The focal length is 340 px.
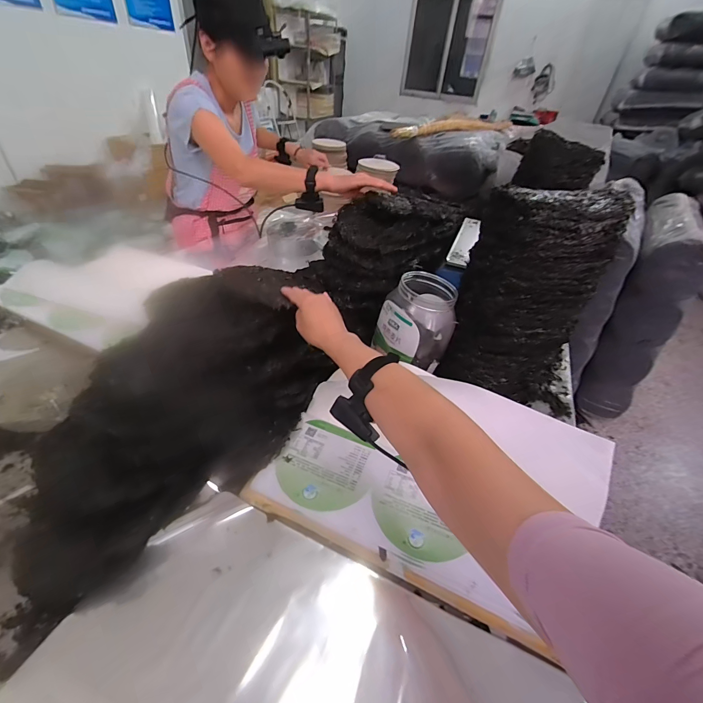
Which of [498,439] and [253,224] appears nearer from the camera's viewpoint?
[498,439]

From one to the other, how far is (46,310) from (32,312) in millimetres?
26

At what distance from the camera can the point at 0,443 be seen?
0.542m

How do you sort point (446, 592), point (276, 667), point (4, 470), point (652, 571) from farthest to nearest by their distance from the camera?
point (4, 470), point (446, 592), point (276, 667), point (652, 571)

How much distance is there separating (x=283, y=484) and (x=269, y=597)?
0.449 feet

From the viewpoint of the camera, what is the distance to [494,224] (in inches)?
21.02

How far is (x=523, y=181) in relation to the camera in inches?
40.56

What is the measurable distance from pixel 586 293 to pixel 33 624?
0.827 meters

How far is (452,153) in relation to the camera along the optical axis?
1.388 metres

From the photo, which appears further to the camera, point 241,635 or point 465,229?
point 465,229

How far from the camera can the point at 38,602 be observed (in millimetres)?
394

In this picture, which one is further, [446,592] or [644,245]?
[644,245]

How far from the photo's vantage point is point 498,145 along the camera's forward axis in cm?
144.3

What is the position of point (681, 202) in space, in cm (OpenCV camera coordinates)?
(135.5, -60.9, 140.3)

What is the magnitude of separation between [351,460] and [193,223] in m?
1.002

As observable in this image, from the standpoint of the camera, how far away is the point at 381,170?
1.273m

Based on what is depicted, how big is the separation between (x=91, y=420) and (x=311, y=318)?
35.1 centimetres

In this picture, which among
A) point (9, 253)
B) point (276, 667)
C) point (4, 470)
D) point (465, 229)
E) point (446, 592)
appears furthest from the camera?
point (9, 253)

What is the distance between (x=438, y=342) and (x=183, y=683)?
591 millimetres

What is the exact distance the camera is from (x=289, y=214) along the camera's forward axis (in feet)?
4.135

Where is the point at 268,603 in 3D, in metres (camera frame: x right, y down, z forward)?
(-0.103, 0.311, 0.423)

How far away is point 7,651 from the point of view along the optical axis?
36.3 centimetres

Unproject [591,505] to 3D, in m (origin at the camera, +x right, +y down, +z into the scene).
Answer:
(0.382, 0.244, 0.543)
